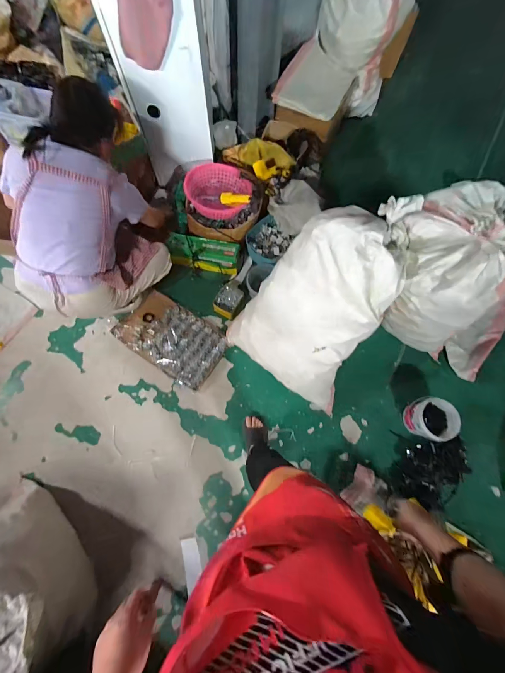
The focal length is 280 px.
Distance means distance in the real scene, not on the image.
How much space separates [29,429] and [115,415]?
1.228 ft

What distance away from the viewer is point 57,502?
1.15m

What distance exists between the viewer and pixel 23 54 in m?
1.46

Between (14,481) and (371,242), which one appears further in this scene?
(14,481)

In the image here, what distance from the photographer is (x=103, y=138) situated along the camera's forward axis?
3.127ft

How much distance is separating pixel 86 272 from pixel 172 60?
32.71 inches

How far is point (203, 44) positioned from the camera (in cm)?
156.7

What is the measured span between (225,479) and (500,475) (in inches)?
48.05

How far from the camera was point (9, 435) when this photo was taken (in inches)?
49.75

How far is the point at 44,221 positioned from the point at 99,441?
92.5cm

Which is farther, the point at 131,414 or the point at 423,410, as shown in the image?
the point at 131,414

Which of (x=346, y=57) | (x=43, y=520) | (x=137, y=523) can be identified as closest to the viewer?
(x=43, y=520)

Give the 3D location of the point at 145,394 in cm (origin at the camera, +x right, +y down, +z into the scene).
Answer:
(-50.9, 27.5, 135.2)

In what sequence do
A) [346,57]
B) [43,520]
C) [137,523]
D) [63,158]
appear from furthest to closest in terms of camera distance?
[346,57]
[137,523]
[43,520]
[63,158]

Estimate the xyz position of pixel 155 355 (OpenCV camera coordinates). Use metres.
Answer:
(-0.475, 0.092, 1.387)

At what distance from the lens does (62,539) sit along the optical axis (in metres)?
1.04

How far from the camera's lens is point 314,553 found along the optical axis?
0.28 meters

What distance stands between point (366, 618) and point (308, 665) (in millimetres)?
52

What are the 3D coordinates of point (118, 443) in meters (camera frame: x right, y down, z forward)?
(-0.609, 0.486, 1.291)

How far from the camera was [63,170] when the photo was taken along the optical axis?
35.17 inches

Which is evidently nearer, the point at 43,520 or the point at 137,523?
the point at 43,520

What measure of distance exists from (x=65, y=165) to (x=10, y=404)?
108.8cm

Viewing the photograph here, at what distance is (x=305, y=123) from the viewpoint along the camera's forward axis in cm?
162.3
